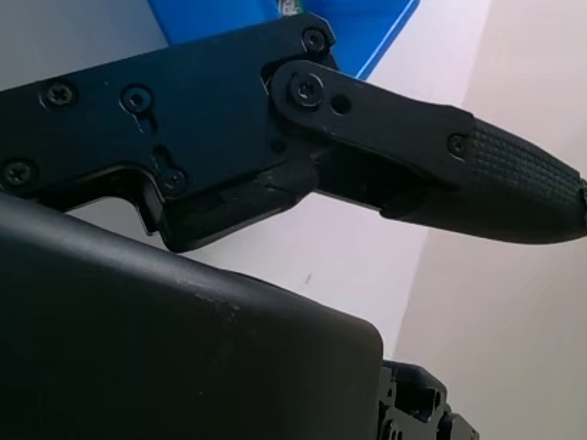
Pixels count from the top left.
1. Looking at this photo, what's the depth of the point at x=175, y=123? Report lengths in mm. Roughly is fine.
Approximately 80 millimetres.
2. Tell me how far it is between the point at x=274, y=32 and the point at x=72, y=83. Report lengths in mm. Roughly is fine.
Approximately 30 millimetres.
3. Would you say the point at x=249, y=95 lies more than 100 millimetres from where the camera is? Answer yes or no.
No.
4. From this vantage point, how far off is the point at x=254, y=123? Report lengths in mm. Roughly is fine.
Approximately 83 millimetres.
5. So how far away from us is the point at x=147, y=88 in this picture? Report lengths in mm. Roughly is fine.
Approximately 79 millimetres.
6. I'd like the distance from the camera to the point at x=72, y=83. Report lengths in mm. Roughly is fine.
Approximately 77 millimetres.
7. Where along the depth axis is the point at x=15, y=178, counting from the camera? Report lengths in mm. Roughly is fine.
Approximately 74 millimetres.
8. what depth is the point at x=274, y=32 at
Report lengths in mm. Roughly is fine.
Approximately 85 millimetres.
